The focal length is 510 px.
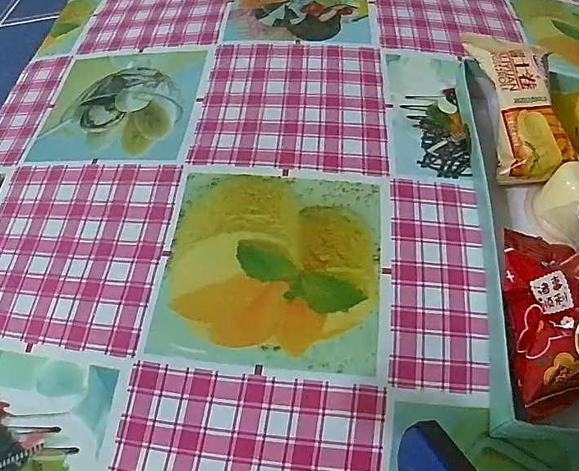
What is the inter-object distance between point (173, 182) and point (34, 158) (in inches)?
4.32

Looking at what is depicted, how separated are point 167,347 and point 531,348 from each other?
170 millimetres

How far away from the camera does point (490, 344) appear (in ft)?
0.761

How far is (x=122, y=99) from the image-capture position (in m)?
0.343

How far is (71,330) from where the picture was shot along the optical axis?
0.242 meters

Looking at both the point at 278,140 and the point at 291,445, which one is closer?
the point at 291,445

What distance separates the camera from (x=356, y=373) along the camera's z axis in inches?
8.97

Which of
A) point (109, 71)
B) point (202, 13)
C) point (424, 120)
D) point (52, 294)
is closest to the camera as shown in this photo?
point (52, 294)

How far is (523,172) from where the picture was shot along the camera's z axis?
0.269 meters

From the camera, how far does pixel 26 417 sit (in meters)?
0.215

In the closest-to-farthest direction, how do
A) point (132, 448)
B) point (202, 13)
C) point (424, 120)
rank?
point (132, 448), point (424, 120), point (202, 13)

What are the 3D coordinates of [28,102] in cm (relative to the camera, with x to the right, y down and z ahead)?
(-20.1, -11.0, 35.1)

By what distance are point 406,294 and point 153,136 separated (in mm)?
187

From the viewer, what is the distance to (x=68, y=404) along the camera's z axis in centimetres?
22.0

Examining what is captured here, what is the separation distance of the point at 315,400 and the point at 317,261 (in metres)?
0.074

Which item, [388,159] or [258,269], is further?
[388,159]

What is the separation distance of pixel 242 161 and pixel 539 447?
0.226 m

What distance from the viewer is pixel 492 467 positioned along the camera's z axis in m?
0.200

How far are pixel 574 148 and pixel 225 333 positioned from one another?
22.8cm

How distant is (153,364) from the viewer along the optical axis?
0.761ft

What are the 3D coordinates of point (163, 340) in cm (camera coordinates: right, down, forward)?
(-6.2, 5.2, 23.9)

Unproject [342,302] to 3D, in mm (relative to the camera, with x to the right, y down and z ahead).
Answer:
(27, 33, 250)

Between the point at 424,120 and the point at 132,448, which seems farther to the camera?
the point at 424,120
